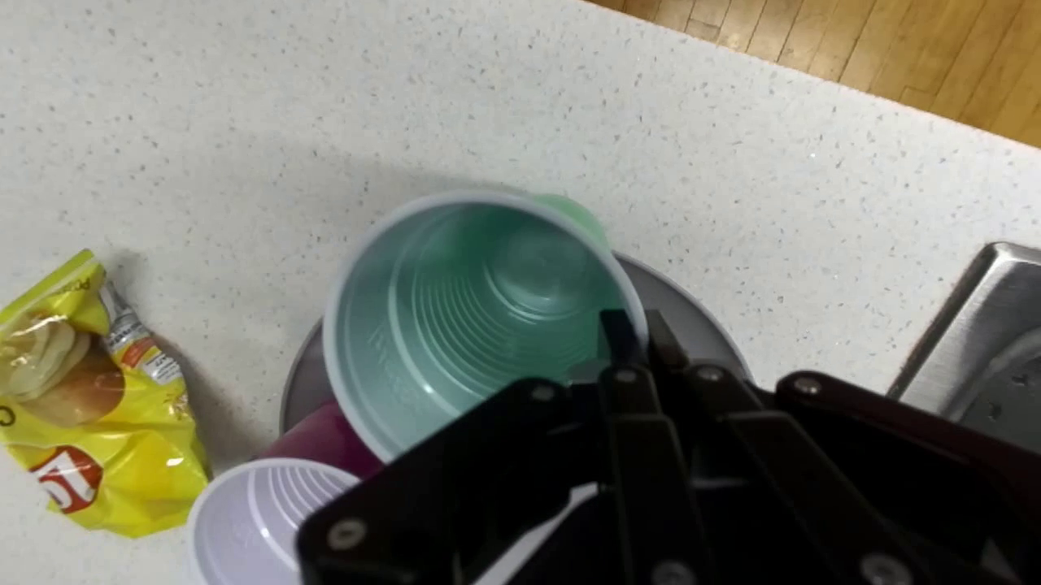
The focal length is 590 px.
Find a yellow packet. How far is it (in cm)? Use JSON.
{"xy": [95, 413], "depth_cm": 29.0}
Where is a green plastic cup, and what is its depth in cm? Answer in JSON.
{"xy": [472, 295], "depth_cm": 23.7}
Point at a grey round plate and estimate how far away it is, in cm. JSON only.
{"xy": [706, 342], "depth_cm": 30.8}
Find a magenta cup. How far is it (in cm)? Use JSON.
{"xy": [323, 441], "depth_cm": 22.7}
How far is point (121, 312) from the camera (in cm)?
31.2
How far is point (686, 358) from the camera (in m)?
0.140
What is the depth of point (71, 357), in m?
0.282
